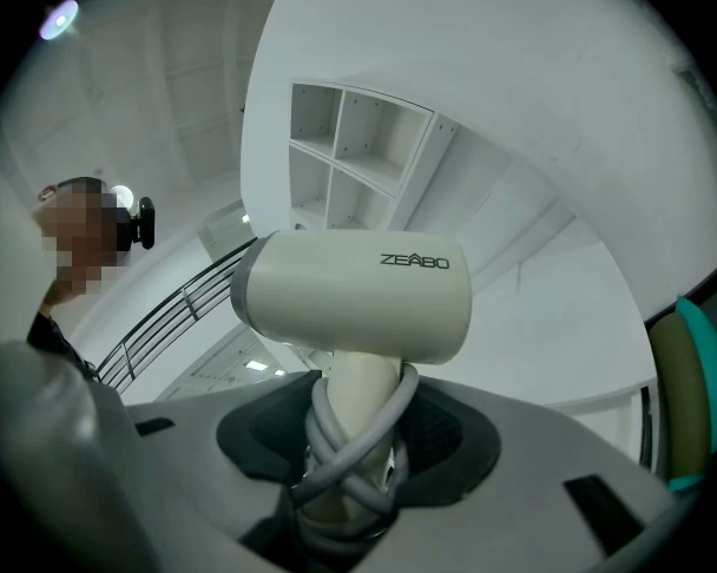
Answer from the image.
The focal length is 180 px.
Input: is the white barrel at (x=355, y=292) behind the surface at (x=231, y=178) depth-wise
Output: no
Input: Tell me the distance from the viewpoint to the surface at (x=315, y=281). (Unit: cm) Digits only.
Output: 8.7
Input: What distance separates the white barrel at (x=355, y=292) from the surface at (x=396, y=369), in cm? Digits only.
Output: 4.8
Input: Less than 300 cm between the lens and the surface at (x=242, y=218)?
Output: no
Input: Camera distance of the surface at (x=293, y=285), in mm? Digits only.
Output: 88
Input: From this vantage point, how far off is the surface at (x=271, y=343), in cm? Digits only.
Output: 206.1
